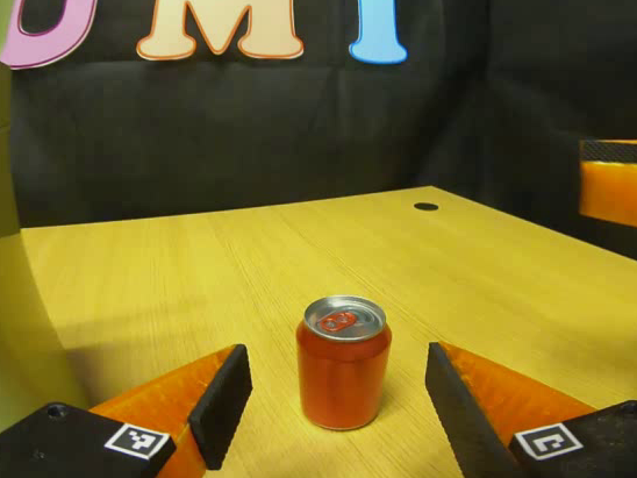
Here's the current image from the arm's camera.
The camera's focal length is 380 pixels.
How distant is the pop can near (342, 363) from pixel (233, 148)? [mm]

approximately 584 millimetres

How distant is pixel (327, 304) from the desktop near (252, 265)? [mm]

approximately 282 millimetres

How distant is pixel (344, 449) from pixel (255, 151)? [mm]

approximately 616 millimetres

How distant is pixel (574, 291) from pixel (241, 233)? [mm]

approximately 503 millimetres

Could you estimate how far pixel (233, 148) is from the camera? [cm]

approximately 67.0 centimetres

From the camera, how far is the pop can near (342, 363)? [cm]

approximately 18.2 centimetres

